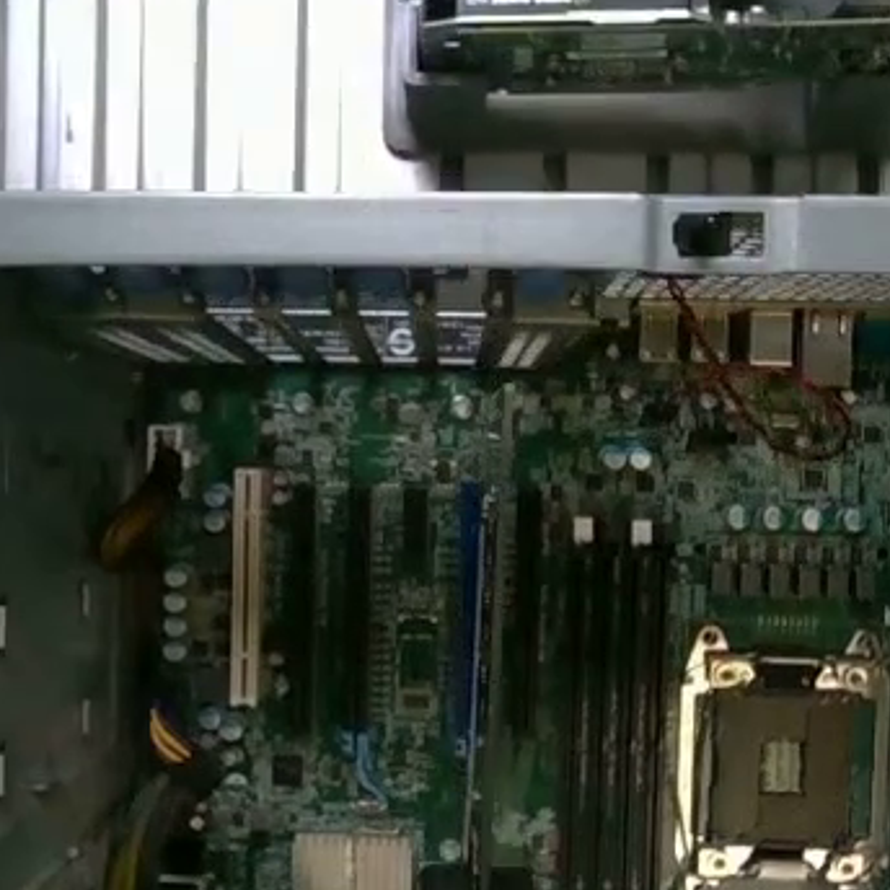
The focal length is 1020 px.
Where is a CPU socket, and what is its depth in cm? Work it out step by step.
Position in the image: (787, 733)
Opposite edges: (781, 653), (781, 880)
Apparent span = 880 - 653 = 227 px
Actual span: about 8.4 cm
Distance from the camera = focal length * actual span / apparent span = 1020 * 8.4 / 227 = 37.7 cm
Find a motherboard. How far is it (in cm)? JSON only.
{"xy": [601, 624], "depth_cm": 37.5}
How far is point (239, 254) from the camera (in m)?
0.23
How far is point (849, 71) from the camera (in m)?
0.34
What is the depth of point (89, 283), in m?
0.27
